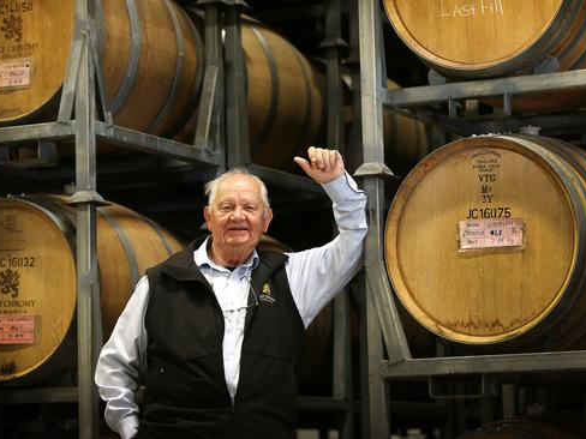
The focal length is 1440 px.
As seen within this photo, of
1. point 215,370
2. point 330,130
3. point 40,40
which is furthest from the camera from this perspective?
point 330,130

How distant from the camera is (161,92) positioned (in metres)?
8.29

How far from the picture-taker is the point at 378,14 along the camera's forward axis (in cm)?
749

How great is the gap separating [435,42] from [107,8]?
72.9 inches

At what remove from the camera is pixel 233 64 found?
8.92 metres

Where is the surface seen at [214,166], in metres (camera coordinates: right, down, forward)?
(-0.47, -0.32, 8.72)

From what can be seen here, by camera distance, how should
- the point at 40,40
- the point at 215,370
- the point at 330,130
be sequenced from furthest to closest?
the point at 330,130, the point at 40,40, the point at 215,370

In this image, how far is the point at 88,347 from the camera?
24.3ft

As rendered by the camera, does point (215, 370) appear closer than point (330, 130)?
Yes

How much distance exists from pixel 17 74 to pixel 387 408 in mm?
2685

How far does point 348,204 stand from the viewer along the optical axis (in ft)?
22.7

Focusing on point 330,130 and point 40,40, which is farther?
point 330,130

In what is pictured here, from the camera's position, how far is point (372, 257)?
7.21 m

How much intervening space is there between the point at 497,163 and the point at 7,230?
2729 mm

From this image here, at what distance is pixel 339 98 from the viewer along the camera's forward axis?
32.3 ft

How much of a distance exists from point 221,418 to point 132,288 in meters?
1.62

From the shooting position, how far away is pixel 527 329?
670 cm

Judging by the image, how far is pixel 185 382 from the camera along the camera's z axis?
6.65 metres

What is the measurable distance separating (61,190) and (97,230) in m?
1.45

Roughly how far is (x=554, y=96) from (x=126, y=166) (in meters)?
2.69

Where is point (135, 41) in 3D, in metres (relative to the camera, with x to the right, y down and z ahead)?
(-0.87, -0.98, 7.96)

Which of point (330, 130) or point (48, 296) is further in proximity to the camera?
point (330, 130)

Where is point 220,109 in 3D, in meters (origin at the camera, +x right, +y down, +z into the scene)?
(-0.44, -0.67, 8.79)
